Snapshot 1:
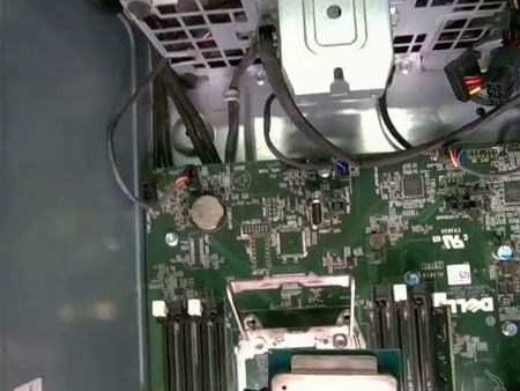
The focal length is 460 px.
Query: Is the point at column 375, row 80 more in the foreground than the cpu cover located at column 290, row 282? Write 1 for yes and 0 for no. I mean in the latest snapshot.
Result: 1
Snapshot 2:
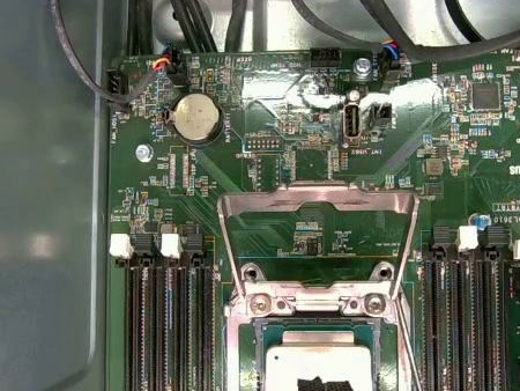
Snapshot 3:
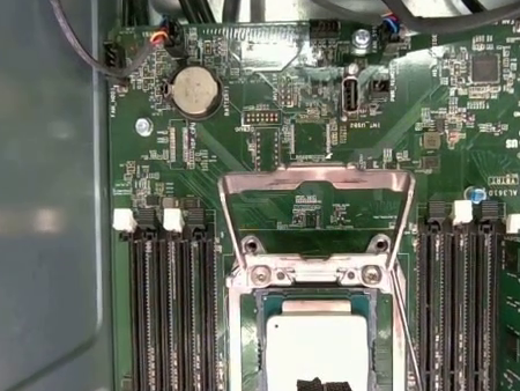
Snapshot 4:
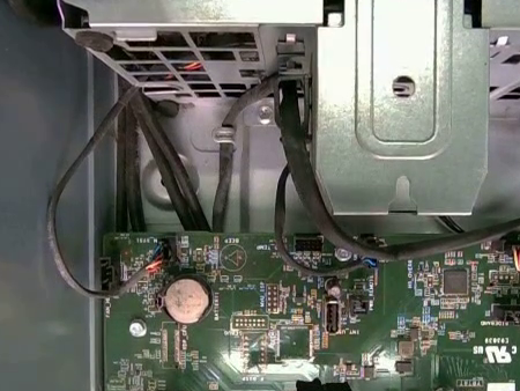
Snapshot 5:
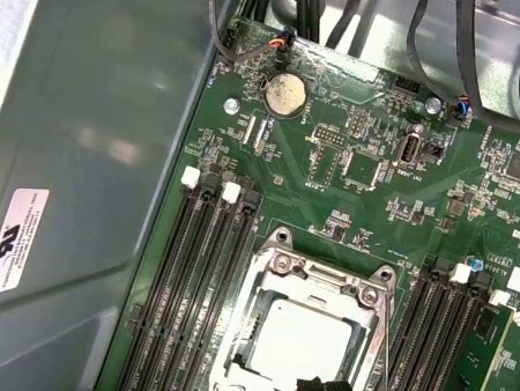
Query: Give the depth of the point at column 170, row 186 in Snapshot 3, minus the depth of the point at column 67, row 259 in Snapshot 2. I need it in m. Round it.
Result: 0.03 m
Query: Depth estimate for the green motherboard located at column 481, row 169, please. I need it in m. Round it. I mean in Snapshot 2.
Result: 0.19 m
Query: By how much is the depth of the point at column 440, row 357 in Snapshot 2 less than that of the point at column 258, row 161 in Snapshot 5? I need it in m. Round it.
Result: 0.05 m
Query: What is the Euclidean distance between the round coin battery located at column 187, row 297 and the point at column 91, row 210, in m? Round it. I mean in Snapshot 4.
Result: 0.06 m
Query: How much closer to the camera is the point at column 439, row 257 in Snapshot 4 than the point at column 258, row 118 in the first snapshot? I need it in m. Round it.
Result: 0.10 m
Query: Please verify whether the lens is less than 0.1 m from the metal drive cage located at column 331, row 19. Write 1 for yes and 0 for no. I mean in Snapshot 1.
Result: 0
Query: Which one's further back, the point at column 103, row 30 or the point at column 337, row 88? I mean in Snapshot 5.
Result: the point at column 337, row 88
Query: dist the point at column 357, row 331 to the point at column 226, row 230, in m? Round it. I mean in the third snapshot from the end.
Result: 0.07 m
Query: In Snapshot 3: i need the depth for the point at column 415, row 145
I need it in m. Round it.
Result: 0.19 m
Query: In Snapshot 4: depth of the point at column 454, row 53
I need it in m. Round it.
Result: 0.13 m
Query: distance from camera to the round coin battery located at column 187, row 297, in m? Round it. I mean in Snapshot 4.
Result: 0.21 m
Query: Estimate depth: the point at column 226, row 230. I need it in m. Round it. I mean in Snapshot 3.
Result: 0.20 m
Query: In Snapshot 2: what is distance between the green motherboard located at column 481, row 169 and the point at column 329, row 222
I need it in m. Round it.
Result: 0.07 m
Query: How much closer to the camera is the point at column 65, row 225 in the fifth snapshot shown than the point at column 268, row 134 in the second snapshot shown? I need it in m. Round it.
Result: 0.05 m
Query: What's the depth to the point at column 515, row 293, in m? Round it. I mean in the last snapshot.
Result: 0.22 m
